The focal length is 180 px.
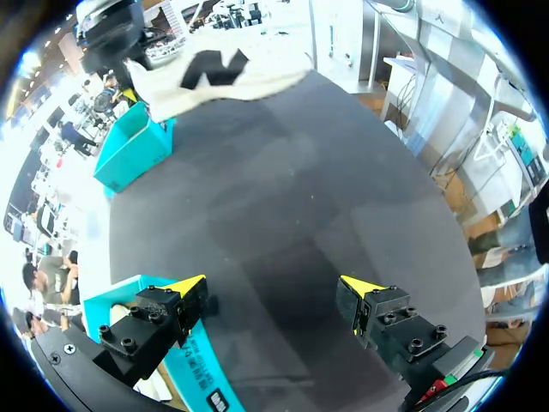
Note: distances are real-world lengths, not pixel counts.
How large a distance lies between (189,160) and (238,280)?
1.203ft

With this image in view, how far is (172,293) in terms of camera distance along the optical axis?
7.1 cm

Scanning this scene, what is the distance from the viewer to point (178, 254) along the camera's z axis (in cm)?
37.0

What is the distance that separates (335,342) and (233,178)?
0.418 metres

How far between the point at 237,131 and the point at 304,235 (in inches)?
14.11

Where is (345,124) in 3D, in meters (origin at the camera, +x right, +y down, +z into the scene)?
(0.204, -0.244, 0.444)

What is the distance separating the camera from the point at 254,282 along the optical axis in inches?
12.72

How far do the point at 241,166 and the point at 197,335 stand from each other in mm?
390

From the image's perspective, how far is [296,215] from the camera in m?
0.363

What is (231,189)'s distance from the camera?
16.32 inches

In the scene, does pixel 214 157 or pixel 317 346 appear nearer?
pixel 317 346

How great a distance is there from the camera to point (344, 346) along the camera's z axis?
24.5 cm

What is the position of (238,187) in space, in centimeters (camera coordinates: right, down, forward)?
(-8.1, -5.2, 41.3)

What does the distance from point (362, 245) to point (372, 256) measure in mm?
30

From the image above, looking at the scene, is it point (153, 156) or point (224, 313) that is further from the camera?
point (153, 156)

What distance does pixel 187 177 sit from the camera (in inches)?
17.99

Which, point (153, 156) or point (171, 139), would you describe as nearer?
point (153, 156)

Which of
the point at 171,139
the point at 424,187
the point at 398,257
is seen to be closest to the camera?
the point at 398,257

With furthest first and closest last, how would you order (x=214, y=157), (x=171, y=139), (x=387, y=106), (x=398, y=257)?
(x=387, y=106)
(x=171, y=139)
(x=214, y=157)
(x=398, y=257)

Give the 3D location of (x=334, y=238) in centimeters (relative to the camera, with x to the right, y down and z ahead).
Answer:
(11.9, 5.4, 33.1)

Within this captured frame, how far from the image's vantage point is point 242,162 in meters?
0.441

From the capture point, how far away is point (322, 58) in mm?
2001

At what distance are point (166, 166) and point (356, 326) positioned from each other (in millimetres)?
604
